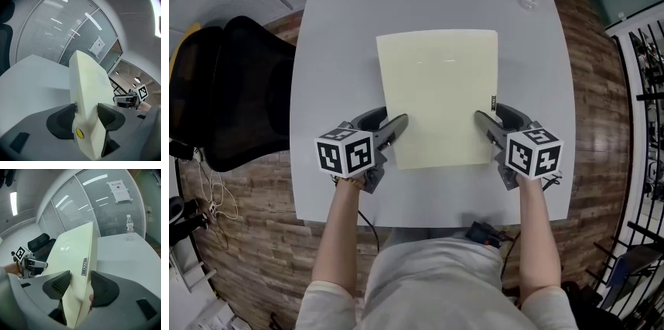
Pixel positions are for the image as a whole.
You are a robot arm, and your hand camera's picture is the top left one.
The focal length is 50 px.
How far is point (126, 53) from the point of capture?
148.7 centimetres

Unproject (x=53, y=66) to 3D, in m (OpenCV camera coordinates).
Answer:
(-0.290, -0.143, 0.468)

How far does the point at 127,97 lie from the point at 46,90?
0.398 metres

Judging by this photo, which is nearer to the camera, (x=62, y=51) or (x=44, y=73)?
(x=44, y=73)

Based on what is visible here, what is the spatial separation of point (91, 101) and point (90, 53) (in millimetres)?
1331

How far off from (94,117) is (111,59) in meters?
2.358

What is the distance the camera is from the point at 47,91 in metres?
0.228

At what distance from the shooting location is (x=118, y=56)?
1.648 m

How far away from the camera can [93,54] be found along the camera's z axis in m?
1.202

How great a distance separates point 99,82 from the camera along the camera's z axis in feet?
0.456

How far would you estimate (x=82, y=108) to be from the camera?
0.086m

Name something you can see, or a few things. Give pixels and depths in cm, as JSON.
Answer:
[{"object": "box", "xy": [88, 78], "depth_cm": 11.7}]

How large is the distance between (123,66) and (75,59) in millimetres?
4351

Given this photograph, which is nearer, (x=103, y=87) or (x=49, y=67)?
(x=103, y=87)

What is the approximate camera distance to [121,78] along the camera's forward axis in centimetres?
344.4

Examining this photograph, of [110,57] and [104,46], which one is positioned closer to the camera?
[104,46]

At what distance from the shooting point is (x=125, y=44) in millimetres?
1192

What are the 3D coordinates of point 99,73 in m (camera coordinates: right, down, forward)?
(0.065, -0.024, 0.155)
